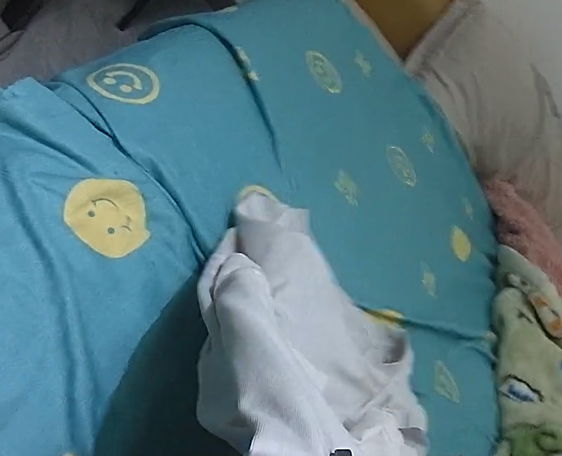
Say whether the spot at pixel x=406, y=112 sits closer to the lens than the spot at pixel x=340, y=189 does. -> no
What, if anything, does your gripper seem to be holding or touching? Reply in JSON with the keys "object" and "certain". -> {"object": "white cloth", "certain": false}
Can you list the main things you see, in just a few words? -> White fabric, printed sheet, pillow, pink and green soft items
distance camera the blue smiley-print sheet at x=4, y=258 -> About 32.4 centimetres.
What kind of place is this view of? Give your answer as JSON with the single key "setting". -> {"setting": "bed"}
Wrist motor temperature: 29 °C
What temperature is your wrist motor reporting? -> 29 °C
